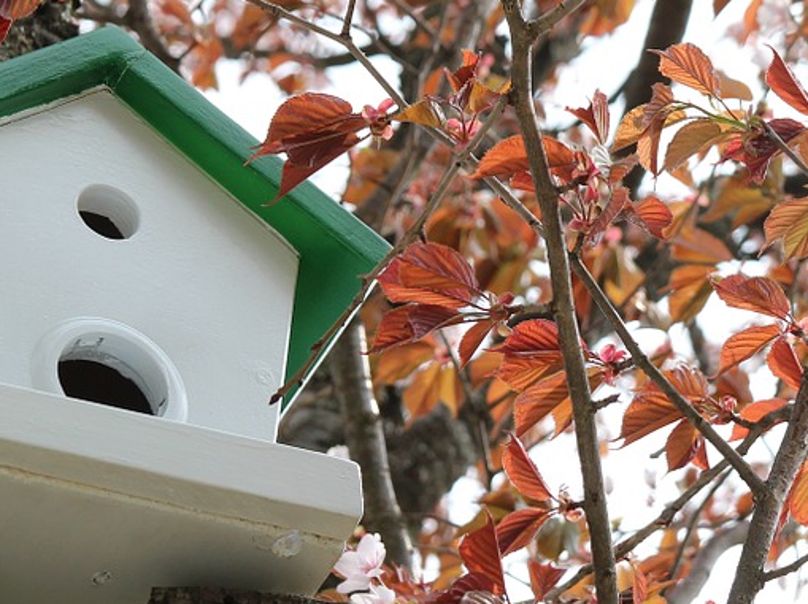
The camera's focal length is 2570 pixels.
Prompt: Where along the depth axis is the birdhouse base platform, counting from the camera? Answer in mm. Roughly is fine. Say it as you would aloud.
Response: Seven hundred seventy millimetres.

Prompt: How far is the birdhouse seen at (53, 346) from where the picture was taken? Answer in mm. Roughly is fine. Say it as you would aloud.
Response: Eight hundred twenty-six millimetres.

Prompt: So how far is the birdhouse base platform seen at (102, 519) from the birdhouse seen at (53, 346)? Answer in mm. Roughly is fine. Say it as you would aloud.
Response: Seventy-seven millimetres.

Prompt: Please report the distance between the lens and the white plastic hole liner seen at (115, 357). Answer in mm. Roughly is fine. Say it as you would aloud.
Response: Eight hundred fifty-three millimetres.

